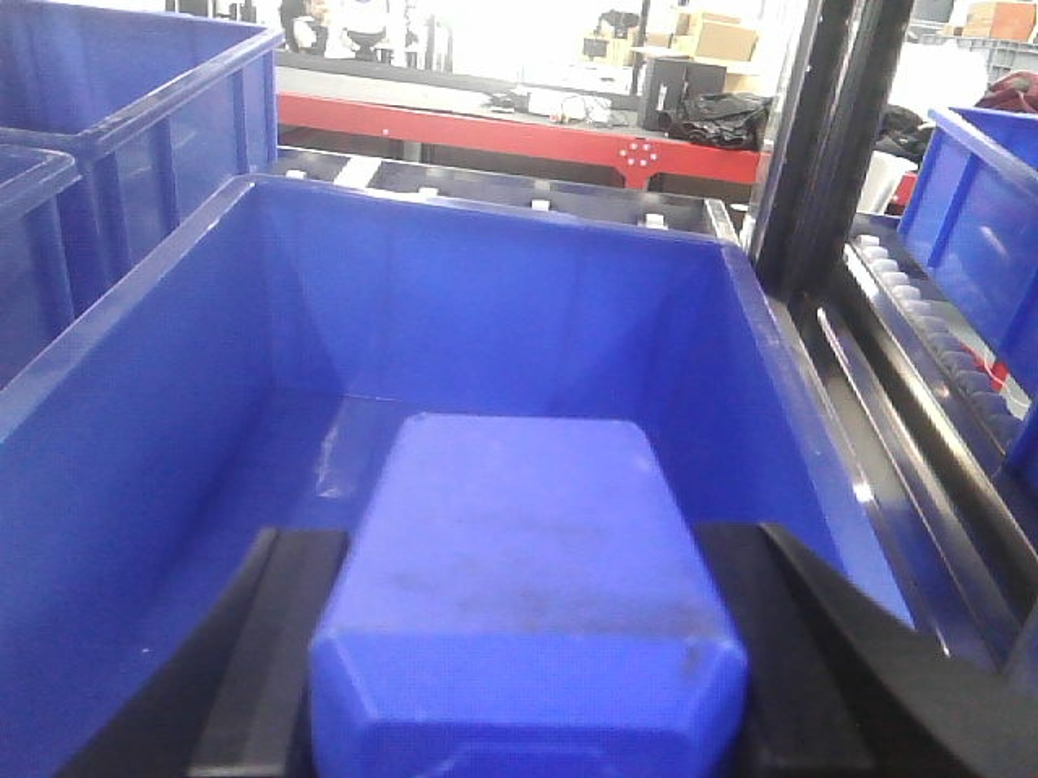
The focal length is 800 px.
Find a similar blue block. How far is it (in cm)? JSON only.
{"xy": [524, 624], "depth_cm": 7.6}
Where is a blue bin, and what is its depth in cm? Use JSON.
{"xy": [156, 101], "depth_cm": 69.4}
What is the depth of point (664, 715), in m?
0.068
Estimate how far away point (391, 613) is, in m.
0.076
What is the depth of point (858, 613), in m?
0.086
